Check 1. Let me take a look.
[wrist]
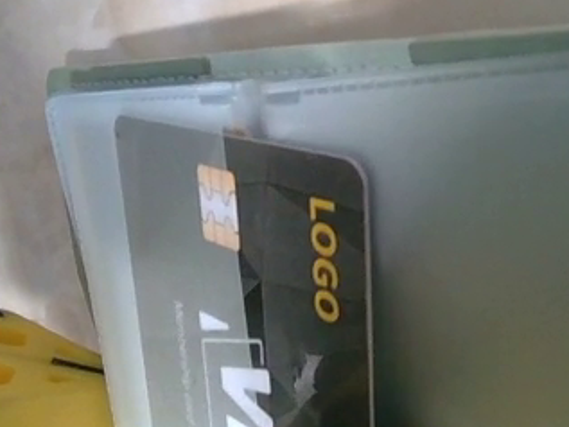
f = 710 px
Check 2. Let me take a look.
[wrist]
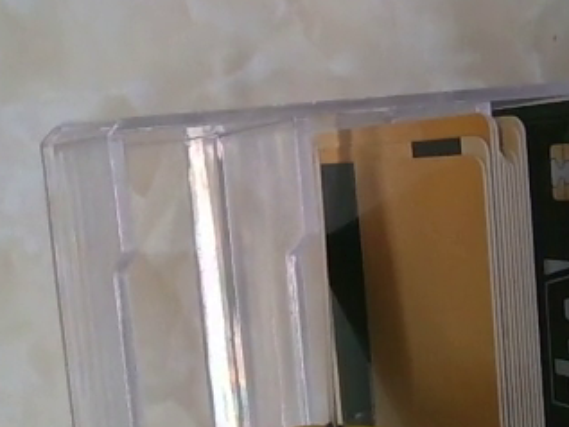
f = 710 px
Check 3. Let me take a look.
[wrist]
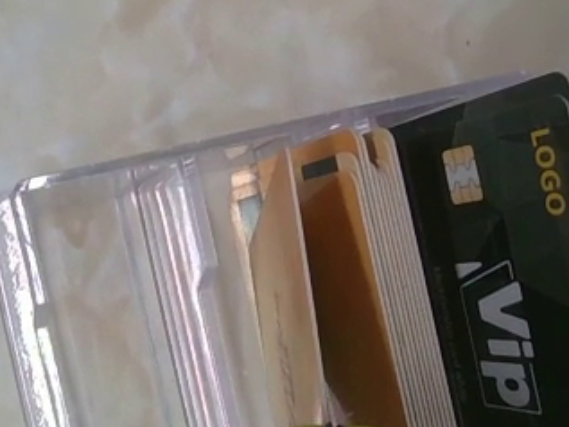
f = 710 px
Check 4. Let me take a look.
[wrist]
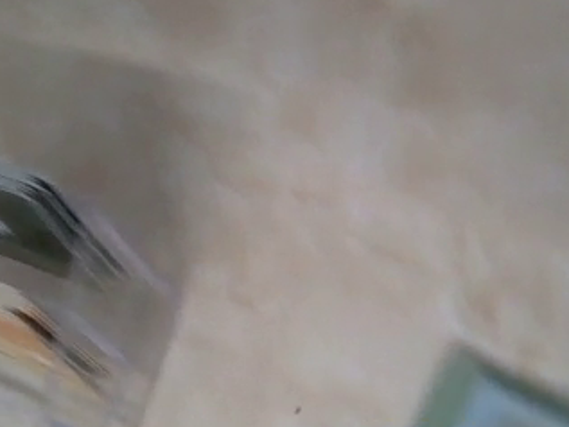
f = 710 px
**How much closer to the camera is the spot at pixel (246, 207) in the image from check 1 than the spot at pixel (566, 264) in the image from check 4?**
13.0 cm

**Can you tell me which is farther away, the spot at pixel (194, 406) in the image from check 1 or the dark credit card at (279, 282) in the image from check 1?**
the spot at pixel (194, 406) in the image from check 1

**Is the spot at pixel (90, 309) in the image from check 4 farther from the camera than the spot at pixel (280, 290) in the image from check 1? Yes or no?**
yes

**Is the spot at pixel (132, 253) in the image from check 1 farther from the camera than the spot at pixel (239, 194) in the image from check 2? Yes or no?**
no

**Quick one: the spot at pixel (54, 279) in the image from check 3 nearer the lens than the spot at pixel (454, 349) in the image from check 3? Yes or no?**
no

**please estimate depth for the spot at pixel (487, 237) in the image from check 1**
about 7.1 cm

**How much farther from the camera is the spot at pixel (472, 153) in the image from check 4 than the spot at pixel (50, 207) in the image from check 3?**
6.5 cm

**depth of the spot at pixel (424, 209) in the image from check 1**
about 7.5 cm

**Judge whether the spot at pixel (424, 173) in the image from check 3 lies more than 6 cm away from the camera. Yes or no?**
yes

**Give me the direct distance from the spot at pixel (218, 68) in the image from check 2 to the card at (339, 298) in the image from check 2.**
about 6.5 cm

